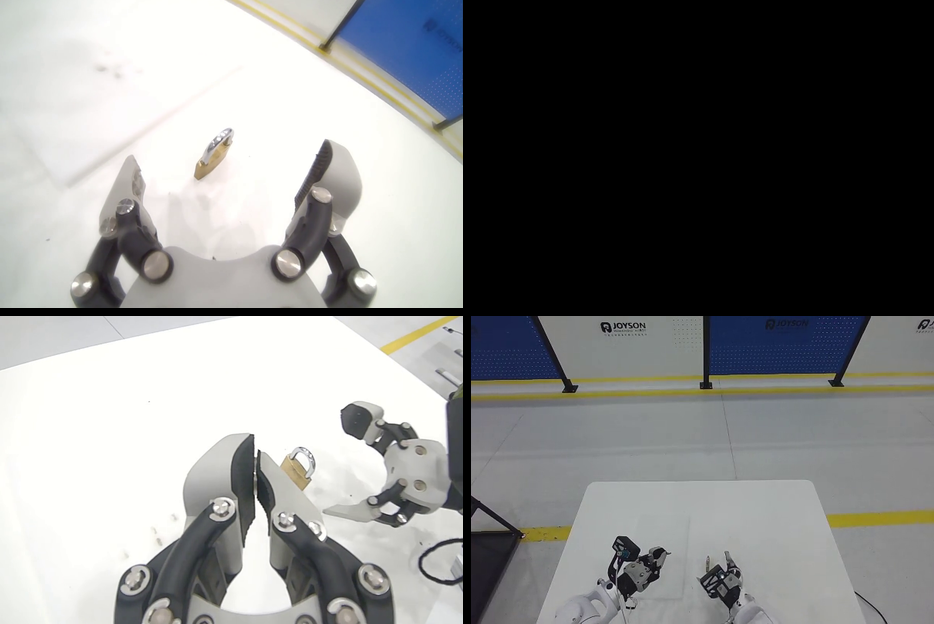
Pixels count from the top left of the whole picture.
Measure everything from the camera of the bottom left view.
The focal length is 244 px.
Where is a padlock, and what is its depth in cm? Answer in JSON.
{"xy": [299, 468], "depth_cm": 30.0}
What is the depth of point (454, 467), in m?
0.156
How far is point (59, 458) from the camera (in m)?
0.269
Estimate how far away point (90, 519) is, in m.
0.243
